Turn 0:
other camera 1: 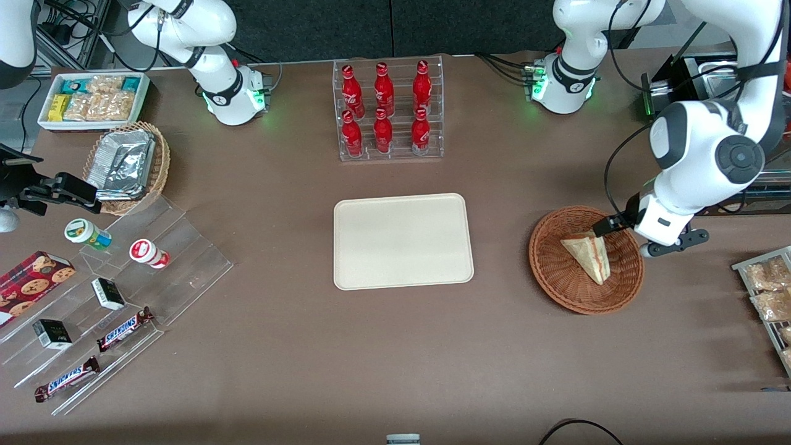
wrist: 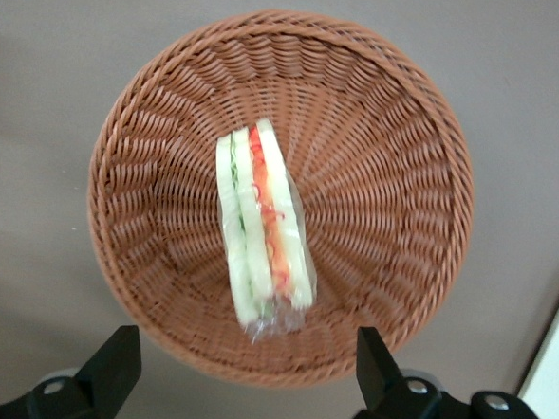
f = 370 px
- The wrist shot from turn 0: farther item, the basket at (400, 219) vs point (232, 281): basket at (400, 219)
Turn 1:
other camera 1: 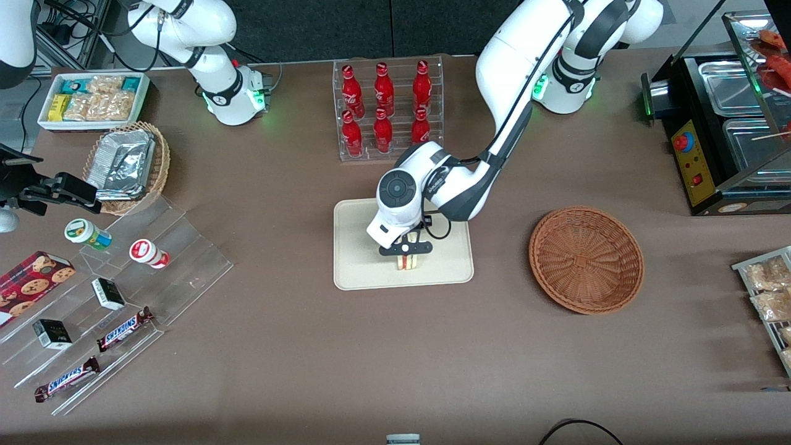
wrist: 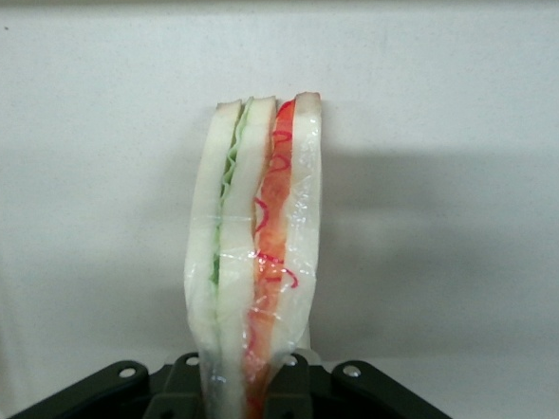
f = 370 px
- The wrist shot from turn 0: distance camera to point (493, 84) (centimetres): 31
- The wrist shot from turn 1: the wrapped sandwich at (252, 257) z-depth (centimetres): 12
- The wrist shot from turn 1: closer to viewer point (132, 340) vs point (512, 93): point (512, 93)
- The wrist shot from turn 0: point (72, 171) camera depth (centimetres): 33
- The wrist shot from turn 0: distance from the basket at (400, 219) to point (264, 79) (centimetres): 17
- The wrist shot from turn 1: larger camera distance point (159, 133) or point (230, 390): point (159, 133)
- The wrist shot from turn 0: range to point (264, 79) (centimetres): 30
